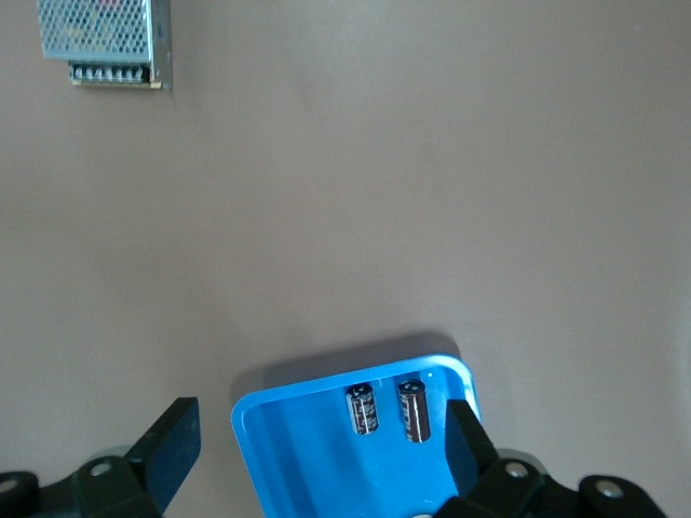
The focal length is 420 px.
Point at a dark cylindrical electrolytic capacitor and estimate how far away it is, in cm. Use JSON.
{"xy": [411, 391], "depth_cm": 44.5}
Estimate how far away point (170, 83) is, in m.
0.398
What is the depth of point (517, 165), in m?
0.410
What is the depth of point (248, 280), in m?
0.447
